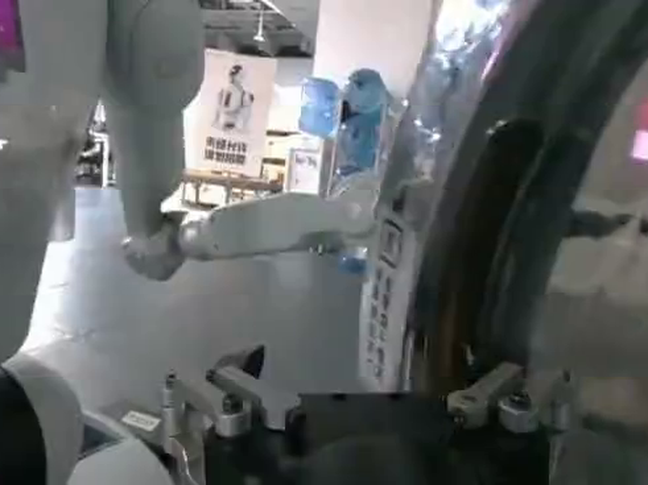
**Which is farther away in this picture, pixel <351, 25> or pixel <281, 34>? Reply in plain English.**
Pixel <281, 34>, by depth.

**How far is pixel <281, 34> located from pixel <351, 25>? No need to be exact. Reply in plain English.**
Roughly 2.4 metres.

**Tell me how far into the scene pixel <343, 24> sits, measured from the camera. No need to be exact. Reply in plain English.**
3.2 metres.

**Who is nearer to the camera, pixel <353, 49> or pixel <259, 95>? Reply in plain English.**
The closer one is pixel <259, 95>.

**Any idea how far pixel <343, 24> is from pixel <353, 49>? No need to be exact. Reply in plain English.**
Estimated: 0.2 metres.

